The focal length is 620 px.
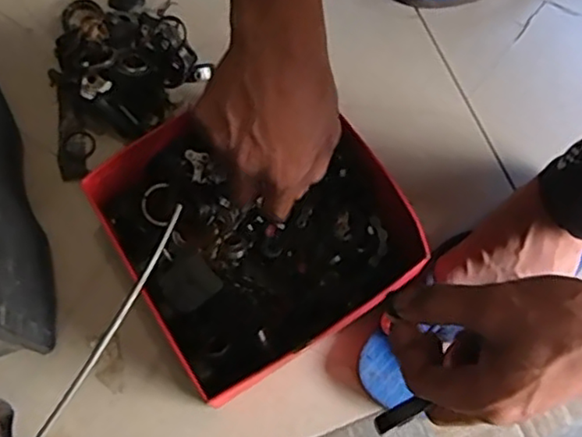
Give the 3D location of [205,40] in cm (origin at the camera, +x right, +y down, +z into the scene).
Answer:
(-8.5, -17.7, 61.8)

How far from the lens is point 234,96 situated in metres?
0.400

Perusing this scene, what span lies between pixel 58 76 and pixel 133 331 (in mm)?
260

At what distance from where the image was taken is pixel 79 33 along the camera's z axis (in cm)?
56.8

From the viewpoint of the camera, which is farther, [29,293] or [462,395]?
[29,293]

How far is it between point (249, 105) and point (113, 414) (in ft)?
0.927

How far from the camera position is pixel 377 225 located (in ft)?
1.732

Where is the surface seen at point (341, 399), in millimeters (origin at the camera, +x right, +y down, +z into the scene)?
(42, 150, 518)

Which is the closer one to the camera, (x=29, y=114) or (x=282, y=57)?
(x=282, y=57)

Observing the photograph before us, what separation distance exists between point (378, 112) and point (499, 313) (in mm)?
327

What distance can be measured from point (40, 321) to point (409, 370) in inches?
11.40

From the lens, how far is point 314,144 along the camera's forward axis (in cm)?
41.2

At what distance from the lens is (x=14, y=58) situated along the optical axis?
23.90 inches

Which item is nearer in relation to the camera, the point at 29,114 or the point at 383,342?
the point at 383,342

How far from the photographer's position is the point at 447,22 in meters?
0.636

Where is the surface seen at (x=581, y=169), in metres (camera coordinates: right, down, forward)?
(0.190, -0.032, 0.407)

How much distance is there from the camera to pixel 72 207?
21.94 inches

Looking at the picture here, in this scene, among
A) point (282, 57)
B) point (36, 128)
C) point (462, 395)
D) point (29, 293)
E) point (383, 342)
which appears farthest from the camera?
point (36, 128)

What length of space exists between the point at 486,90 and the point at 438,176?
0.104m

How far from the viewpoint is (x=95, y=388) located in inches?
20.12

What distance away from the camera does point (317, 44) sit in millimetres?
394

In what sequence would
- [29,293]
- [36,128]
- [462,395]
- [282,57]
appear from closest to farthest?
[462,395], [282,57], [29,293], [36,128]

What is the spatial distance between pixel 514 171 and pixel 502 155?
0.063 feet
